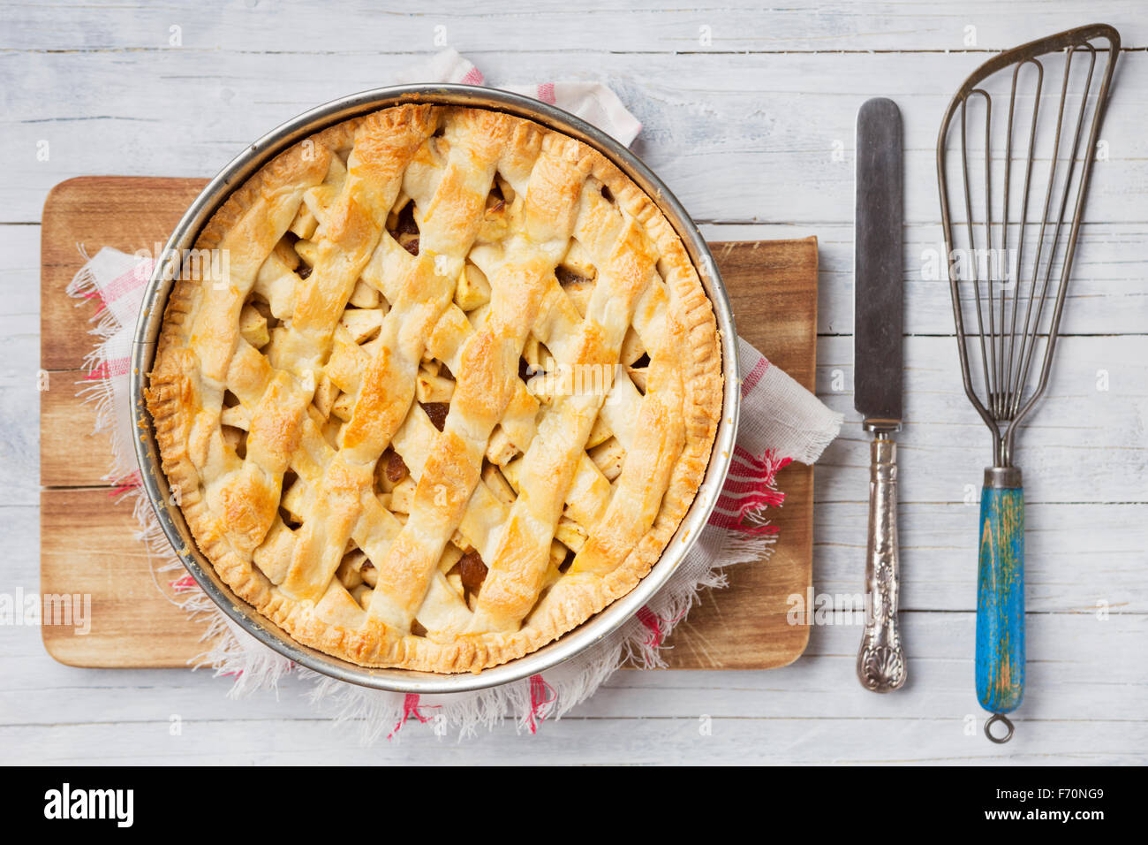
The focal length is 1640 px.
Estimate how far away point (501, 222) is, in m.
0.64
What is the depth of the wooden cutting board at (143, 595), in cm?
69.3
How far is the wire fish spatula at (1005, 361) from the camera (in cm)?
71.0
